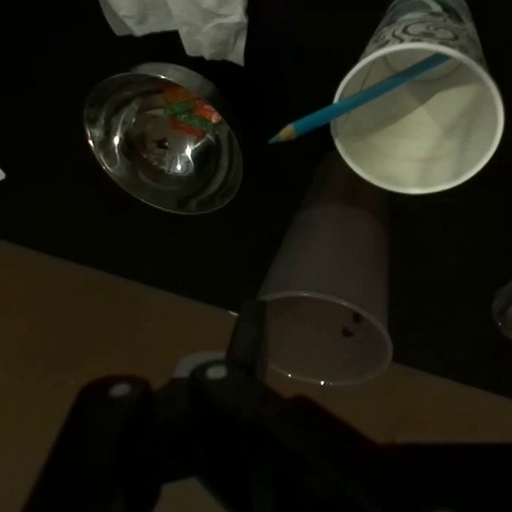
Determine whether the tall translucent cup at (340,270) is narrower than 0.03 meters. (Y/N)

N.

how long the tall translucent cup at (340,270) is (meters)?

Approx. 0.164 meters.

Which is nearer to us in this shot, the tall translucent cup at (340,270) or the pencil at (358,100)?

The pencil.

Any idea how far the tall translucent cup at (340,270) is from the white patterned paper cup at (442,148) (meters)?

Approx. 0.094 meters.

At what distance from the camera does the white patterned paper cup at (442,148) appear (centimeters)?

Approx. 31.6 centimeters.

